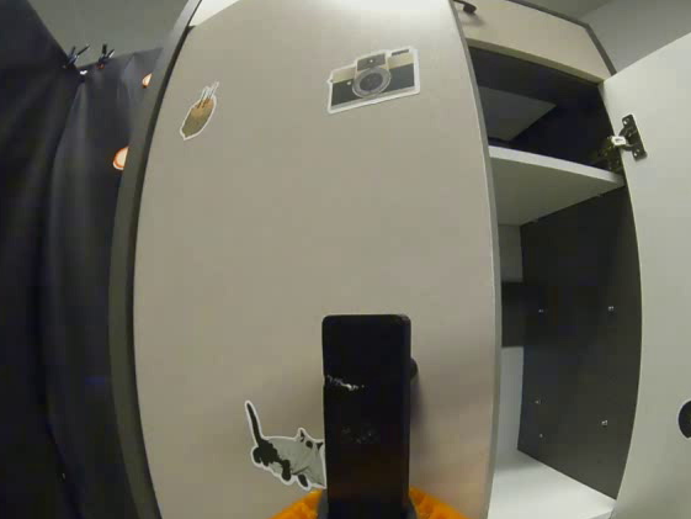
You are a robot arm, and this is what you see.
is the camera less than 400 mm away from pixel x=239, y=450 Yes
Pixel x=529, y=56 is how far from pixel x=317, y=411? It comes to 463 mm.
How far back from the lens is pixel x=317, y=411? Roughly 166 mm from the viewpoint.
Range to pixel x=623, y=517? Roughly 271 mm from the viewpoint.
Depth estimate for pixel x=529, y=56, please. It's 366 mm away.
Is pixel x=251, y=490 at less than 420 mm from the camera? Yes
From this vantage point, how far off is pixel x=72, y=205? 681 mm or so.
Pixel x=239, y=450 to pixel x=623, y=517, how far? Just about 444 mm.
